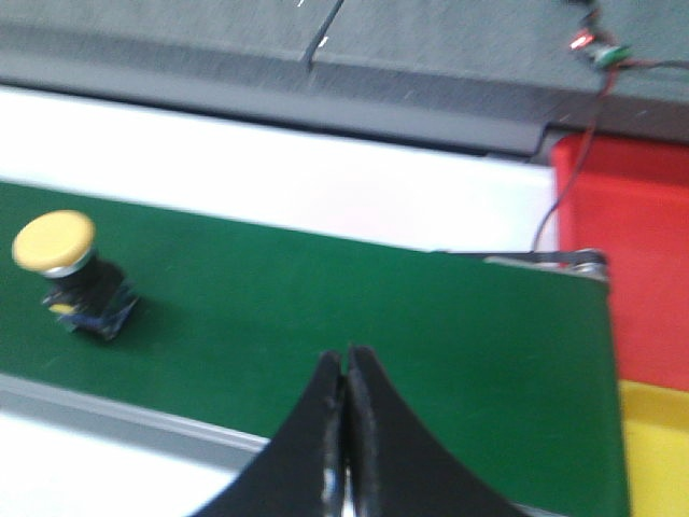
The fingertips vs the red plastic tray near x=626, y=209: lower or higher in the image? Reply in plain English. The fingertips are lower in the image.
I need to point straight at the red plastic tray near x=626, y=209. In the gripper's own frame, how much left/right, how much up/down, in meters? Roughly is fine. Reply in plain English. The in-plane displacement from the gripper axis to the red plastic tray near x=626, y=209 amounts to 0.25 metres to the right and 0.07 metres down.
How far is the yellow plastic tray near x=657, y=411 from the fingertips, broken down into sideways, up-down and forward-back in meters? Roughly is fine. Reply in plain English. Expressed in the hand's own frame, the displacement to the yellow plastic tray near x=657, y=411 is 0.20 metres to the right, 0.15 metres down and 0.19 metres forward.
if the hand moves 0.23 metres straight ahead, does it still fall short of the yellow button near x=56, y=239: No
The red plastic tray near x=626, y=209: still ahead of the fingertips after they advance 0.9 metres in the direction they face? No
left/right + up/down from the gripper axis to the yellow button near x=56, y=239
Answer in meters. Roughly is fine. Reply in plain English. The alignment correction needed for the yellow button near x=56, y=239 in the tool frame is 0.15 metres to the left and 0.02 metres down.
